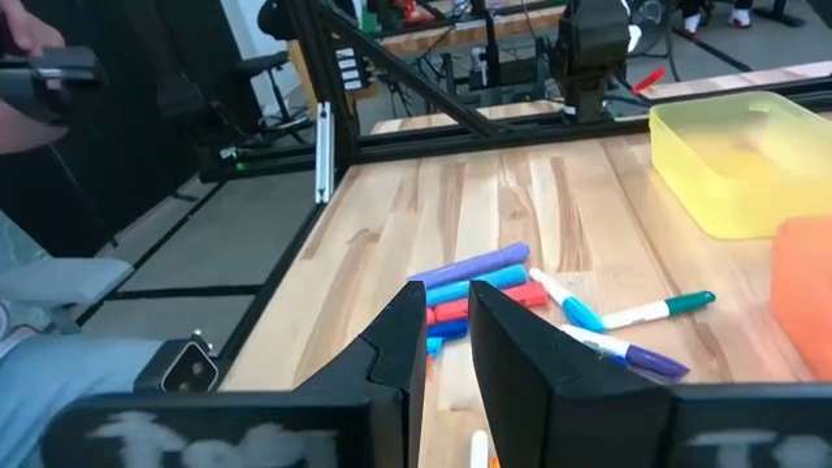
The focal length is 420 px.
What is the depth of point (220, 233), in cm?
250.5
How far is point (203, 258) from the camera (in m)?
2.305
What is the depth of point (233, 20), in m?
3.440
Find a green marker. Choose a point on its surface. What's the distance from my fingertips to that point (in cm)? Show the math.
Where the fingertips would meet: pixel (453, 303), depth ≈ 10.9 cm
Green marker: pixel (685, 303), depth ≈ 31.9 cm
Forward = object depth - fingertip depth = 31.9 - 10.9 = 21.0 cm
Right of the fingertips ≈ 19.8 cm
Down from the fingertips ≈ 3.6 cm
Distance = √(forward² + right² + down²) = √(21.0² + 19.8² + 3.6²) = 29.1 cm
